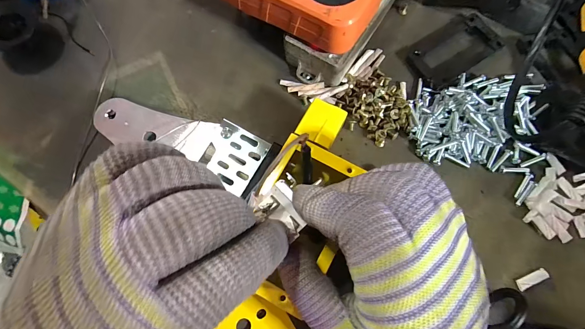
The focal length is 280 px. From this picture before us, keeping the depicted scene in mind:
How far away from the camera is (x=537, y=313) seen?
0.633 feet

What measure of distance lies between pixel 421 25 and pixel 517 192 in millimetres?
161

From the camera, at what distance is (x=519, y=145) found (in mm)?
219

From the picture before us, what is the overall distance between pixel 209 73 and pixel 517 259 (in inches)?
11.21

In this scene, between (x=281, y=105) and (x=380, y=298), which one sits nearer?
(x=380, y=298)

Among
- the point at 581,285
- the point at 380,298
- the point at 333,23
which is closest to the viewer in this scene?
the point at 380,298

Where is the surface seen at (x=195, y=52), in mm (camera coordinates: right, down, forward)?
(-86, -99, 252)

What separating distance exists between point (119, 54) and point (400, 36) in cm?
24.8

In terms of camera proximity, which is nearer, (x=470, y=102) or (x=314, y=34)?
(x=314, y=34)

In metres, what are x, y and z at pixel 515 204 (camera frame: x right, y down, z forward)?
(0.170, 0.030, 0.212)

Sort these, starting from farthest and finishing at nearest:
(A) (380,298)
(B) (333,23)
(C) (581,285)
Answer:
(C) (581,285) > (B) (333,23) > (A) (380,298)

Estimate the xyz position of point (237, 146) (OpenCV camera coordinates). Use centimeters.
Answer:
(-3.9, -1.3, 20.1)

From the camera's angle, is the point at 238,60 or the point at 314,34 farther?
the point at 238,60

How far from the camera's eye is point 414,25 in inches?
9.95

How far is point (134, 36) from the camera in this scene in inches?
10.04

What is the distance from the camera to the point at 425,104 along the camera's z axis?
0.23 meters

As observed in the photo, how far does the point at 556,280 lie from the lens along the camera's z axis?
0.20m

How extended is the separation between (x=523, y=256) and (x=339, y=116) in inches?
6.76

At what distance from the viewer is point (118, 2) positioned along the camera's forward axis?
268mm

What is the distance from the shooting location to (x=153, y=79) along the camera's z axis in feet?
0.80

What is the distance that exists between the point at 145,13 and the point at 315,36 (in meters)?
0.18

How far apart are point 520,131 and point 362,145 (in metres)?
0.12

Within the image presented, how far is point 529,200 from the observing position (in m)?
0.21
